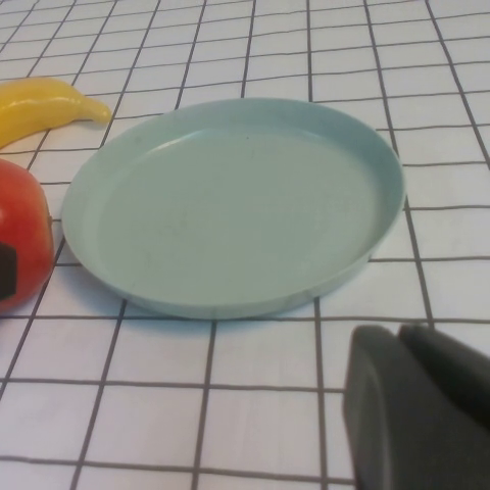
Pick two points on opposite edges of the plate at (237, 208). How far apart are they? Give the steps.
Actual size ~ 18.8 cm
Opposite edges: (63, 225), (405, 191)
Size in pixels = sqrt((405 - 63)**2 + (225 - 191)**2) = 344 px
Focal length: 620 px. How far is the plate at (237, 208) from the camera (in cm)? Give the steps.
Distance = focal length * actual size / size in pixels = 620 * 18.8 / 344 = 33.9 cm
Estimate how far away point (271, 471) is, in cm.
24.3
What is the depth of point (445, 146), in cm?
37.8
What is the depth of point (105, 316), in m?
0.323
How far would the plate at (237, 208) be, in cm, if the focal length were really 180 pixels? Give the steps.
Distance = focal length * actual size / size in pixels = 180 * 18.8 / 344 = 9.8 cm
